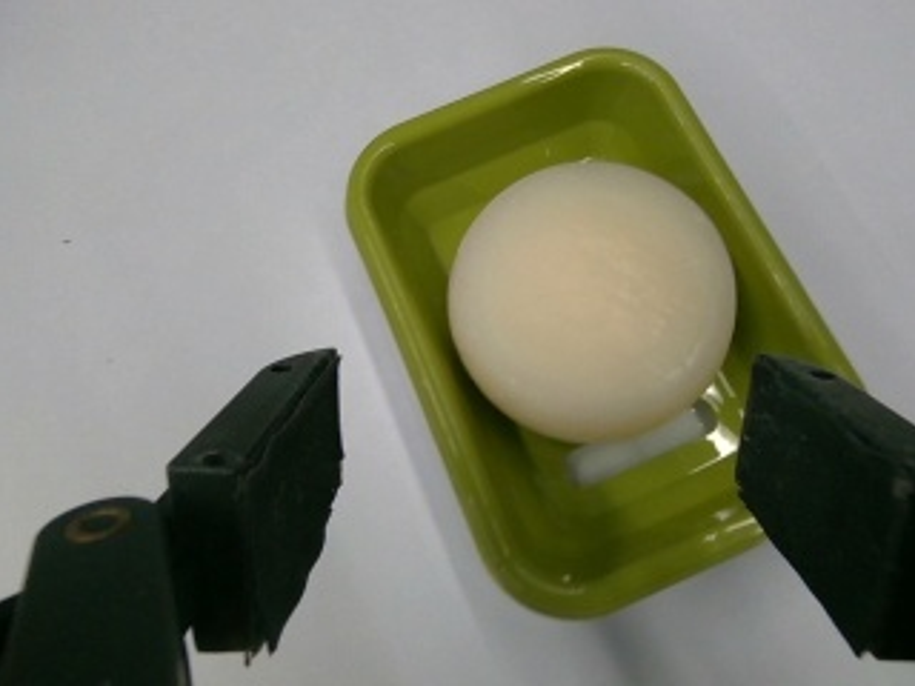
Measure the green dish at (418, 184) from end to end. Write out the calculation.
Real size ≈ 13.0 cm
Edges: (509, 81), (711, 564)
Size in the image = sqrt((711 - 509)^2 + (564 - 81)^2) = 524 px
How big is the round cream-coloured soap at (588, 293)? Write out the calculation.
Real size ≈ 8.2 cm
Edges: (536, 171), (659, 455)
Size in the image = sqrt((659 - 536)^2 + (455 - 171)^2) = 309 px
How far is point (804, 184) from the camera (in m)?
0.189
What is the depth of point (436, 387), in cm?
14.4
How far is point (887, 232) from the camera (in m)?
0.183
